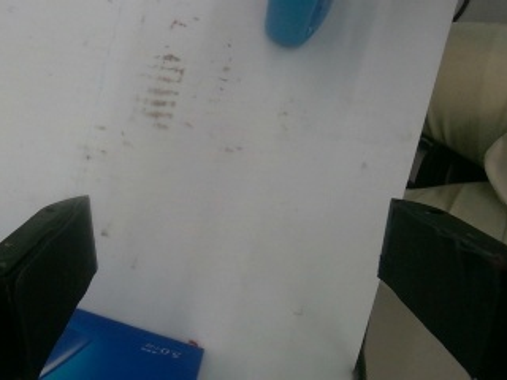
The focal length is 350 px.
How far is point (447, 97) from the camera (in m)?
0.435
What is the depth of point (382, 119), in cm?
30.6
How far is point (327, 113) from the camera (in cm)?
31.2
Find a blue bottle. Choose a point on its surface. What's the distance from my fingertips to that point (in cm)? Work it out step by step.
Where the fingertips would meet: pixel (232, 213), depth ≈ 11.4 cm
Blue bottle: pixel (304, 18), depth ≈ 26.7 cm
Ahead = object depth − fingertip depth = 26.7 − 11.4 = 15.3 cm
Right of the fingertips ≈ 7.0 cm
Down from the fingertips ≈ -14.2 cm
Distance = √(ahead² + right² + down²) = √(15.3² + 7.0² + (-14.2)²) = 22.0 cm
